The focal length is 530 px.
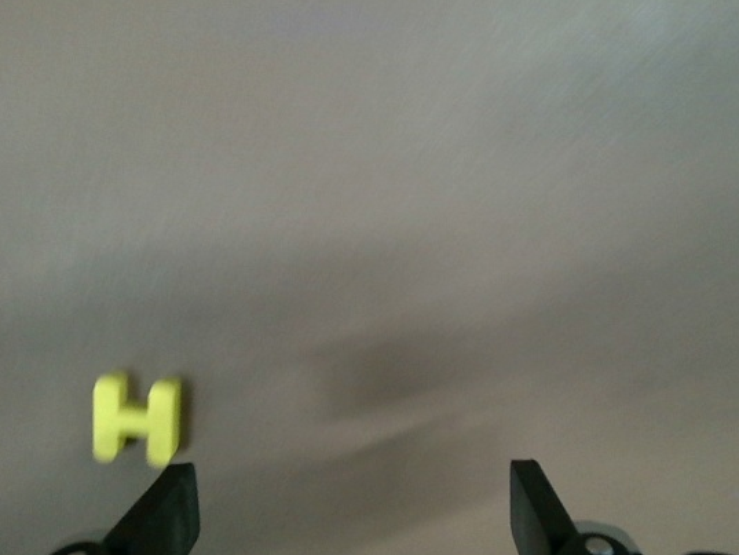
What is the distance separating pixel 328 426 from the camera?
0.208 m

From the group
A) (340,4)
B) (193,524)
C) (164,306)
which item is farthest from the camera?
(164,306)

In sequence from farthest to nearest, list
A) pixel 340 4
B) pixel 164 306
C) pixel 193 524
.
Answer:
pixel 164 306
pixel 340 4
pixel 193 524

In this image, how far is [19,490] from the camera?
219 mm

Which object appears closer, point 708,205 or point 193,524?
point 193,524

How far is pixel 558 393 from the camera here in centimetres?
20.1

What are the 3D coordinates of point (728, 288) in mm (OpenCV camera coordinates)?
(133, 4, 191)

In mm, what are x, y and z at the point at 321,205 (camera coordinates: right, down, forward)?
(-17, -26, 193)

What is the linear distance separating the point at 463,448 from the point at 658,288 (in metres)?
0.095

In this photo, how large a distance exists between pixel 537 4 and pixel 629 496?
189 millimetres

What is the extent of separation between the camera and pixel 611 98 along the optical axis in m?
0.181

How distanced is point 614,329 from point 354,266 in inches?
3.95

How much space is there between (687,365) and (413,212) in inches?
4.71

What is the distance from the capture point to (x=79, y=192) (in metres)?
0.196

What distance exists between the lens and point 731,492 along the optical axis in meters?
0.205

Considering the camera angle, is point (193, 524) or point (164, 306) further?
point (164, 306)

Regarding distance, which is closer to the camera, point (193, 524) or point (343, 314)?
point (193, 524)

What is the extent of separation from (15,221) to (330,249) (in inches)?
4.59

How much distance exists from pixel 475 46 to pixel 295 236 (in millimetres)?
92

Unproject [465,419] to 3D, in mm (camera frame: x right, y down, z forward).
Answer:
(37, 55, 205)

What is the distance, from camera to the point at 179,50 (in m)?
0.185

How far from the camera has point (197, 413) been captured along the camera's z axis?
0.688 ft

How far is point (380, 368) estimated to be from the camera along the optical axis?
203 mm
